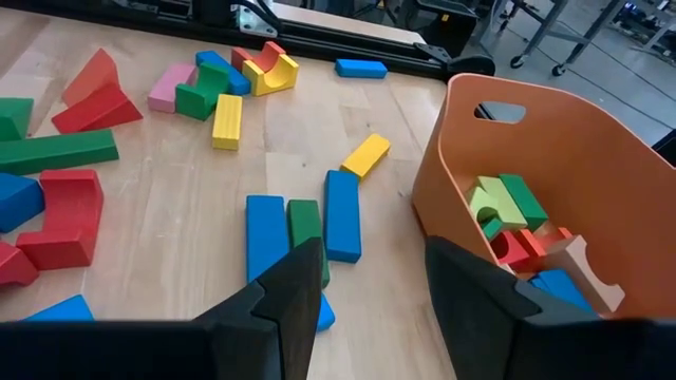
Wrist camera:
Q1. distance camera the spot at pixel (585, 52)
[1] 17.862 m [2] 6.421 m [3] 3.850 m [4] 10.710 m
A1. 3

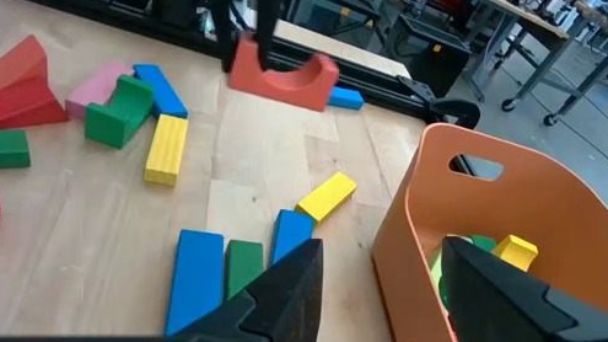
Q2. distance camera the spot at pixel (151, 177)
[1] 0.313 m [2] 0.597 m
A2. 1

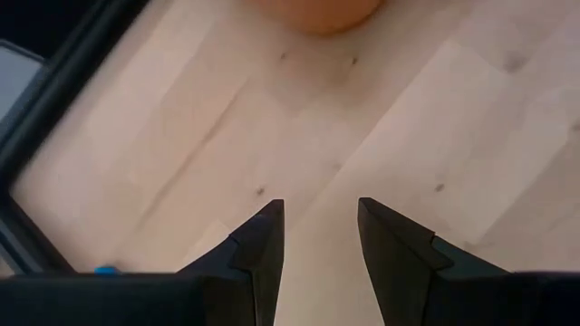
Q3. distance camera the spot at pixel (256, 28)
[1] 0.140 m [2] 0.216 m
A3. 2

